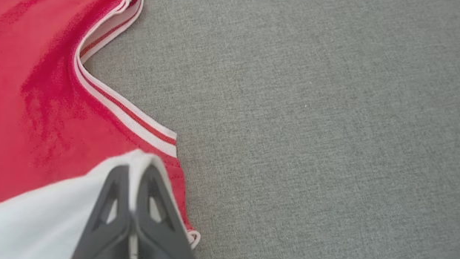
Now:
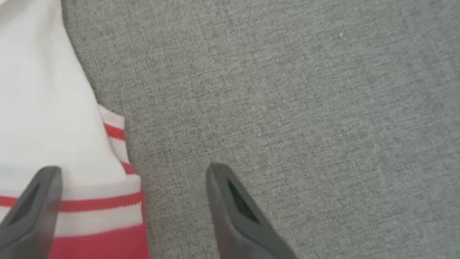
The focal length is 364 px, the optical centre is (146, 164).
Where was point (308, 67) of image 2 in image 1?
[284, 122]
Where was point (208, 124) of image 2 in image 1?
[221, 148]
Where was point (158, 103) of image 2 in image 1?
[193, 133]
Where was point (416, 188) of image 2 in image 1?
[339, 198]
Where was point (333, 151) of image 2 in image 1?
[292, 171]
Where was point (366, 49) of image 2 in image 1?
[320, 115]
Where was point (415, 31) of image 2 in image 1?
[352, 108]
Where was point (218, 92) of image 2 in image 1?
[229, 130]
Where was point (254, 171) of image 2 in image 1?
[244, 177]
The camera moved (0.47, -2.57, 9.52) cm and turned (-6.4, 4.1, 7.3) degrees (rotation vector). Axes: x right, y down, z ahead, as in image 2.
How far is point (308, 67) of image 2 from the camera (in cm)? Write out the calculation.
Match in image 1: (284, 122)
Lens distortion: small
Without the rotation = (284, 122) rotated by (6.4, -4.1, -7.3) degrees = (249, 66)
Parallax in x = 249 - 308 = -59 px
Pixels from centre = 249 - 146 = 103 px
Depth = (focal length × move right - pixels from centre × move ahead) / parallax = (364 × 0.47 - 103 × 9.52) / (-59) = (171.08 - 980.56) / (-59) = -809.48 / (-59) = 13.7 cm
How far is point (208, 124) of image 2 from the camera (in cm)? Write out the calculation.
Match in image 1: (221, 148)
Lens distortion: small
Without the rotation = (221, 148) rotated by (6.4, -4.1, -7.3) degrees = (190, 100)
Parallax in y = 100 - 124 = -24 px
Pixels from centre = 100 - 164 = -64 px
Depth = (focal length × move down - pixels from centre × move ahead) / parallax = (364 × (-2.57) - (-64) × 9.52) / (-24) = (-935.48 - (-609.28)) / (-24) = -326.2 / (-24) = 13.6 cm
